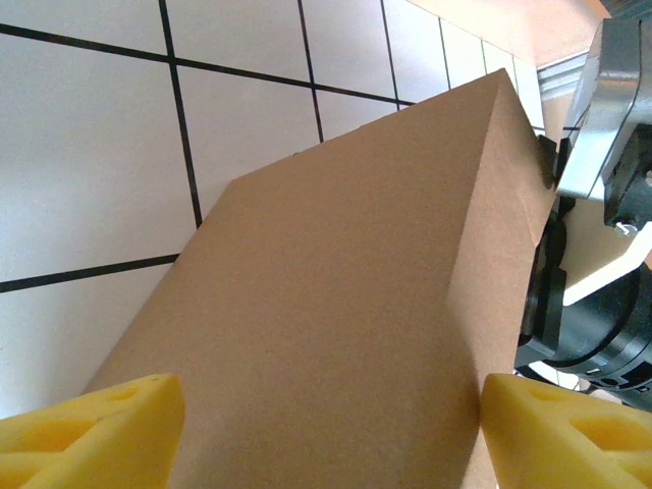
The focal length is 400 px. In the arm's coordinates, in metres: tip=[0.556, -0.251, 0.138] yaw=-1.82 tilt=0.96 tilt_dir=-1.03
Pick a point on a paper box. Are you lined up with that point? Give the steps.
Paper box: at (336, 306)
Where the gripper would land if lowered straight down: (330, 393)
Offset right in the image: about 0.006 m
Offset up in the image: about 0.020 m
Image right, in the arm's axes = (cos(yaw), sin(yaw)) = (cos(-1.82), sin(-1.82)) = (-0.247, -0.969)
Image up, in the arm's axes = (-sin(yaw), cos(yaw)) = (0.969, -0.247)
Move = offset right * image right + offset up * image up = 0.006 * (-0.247, -0.969) + 0.020 * (0.969, -0.247) = (0.018, -0.011) m
New position = tip + move = (0.556, -0.251) + (0.018, -0.011) = (0.574, -0.262) m
Length of the move = sqrt(0.018^2 + (-0.011)^2) = 0.021 m
Lined up (within 0.02 m)? 0.021 >= 0.02, so no
